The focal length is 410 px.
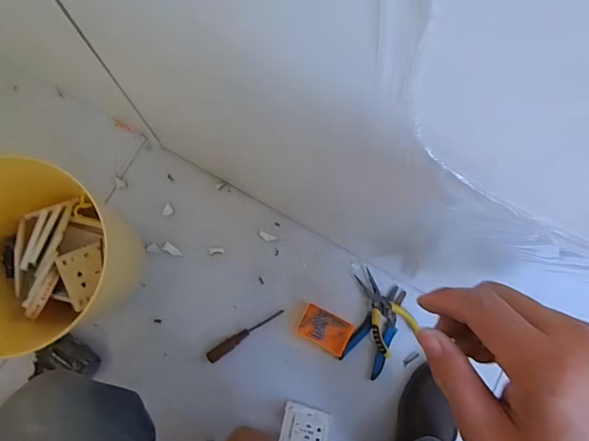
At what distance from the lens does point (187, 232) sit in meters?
0.739

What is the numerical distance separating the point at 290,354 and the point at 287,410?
0.092 m

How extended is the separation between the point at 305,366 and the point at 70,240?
0.433m

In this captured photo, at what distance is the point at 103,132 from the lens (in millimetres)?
790

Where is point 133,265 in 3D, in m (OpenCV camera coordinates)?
(-0.284, 0.080, 0.712)

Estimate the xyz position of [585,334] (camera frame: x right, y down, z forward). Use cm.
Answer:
(14.2, 5.6, 20.3)

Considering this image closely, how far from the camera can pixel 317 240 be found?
756 mm

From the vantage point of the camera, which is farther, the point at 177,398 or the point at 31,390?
the point at 177,398

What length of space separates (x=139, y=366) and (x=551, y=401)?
654 mm

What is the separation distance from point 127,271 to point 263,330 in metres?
0.262

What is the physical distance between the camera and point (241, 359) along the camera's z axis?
0.705 m

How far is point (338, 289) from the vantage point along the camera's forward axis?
2.454ft

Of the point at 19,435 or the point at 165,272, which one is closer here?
the point at 19,435

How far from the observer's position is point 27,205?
0.596 meters

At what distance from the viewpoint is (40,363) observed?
0.650 metres

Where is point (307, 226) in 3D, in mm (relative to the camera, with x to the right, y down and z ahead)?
(23, 11, 755)

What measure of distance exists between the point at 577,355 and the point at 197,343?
2.053 feet

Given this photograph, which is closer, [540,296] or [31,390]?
[31,390]

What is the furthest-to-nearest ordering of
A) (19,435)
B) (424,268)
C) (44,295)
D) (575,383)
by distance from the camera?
1. (424,268)
2. (44,295)
3. (19,435)
4. (575,383)

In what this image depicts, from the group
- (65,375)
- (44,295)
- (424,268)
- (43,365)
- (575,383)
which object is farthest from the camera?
(424,268)

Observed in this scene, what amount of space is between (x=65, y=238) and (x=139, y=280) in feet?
0.580

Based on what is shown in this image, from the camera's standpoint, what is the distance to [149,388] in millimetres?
687

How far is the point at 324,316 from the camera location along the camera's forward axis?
2.425 ft
